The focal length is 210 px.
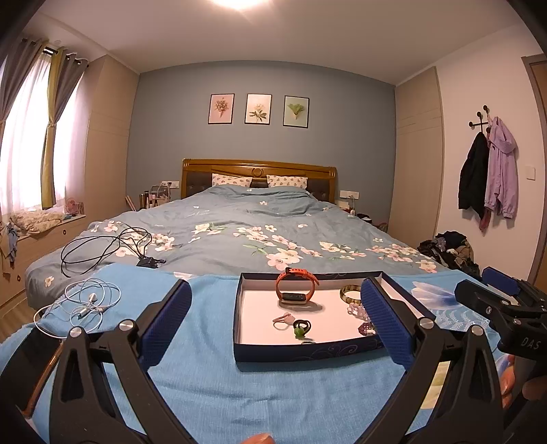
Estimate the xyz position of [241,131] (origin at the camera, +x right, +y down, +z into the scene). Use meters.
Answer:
(-0.404, -1.041, 2.293)

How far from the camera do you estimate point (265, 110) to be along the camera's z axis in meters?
2.25

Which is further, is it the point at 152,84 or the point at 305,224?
the point at 152,84

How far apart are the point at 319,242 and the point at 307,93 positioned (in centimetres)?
205.9

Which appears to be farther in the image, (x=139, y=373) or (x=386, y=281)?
(x=386, y=281)

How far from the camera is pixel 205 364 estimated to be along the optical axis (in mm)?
189

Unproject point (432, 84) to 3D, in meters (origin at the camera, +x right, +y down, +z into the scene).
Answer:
(1.697, -1.475, 1.428)

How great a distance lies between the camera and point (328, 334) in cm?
26.0

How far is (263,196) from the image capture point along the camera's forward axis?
6.651 feet

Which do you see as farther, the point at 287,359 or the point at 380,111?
the point at 380,111

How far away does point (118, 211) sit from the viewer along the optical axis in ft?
7.31

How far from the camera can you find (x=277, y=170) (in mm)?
2310

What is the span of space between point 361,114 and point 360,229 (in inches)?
71.48

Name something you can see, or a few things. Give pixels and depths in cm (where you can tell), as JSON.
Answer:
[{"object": "black-and-green ring", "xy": [301, 328]}, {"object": "floral duvet", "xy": [260, 232]}, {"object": "orange wristband", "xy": [296, 287], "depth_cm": 38.4}, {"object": "gold-green bangle", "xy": [350, 294]}, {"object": "shallow dark blue box", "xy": [301, 352], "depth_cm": 20.7}, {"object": "pink ring", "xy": [283, 319]}]

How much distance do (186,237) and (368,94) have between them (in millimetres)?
2723

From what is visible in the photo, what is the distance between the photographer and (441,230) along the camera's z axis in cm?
157.2

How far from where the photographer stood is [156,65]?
6.247ft

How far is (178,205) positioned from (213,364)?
1.47 m
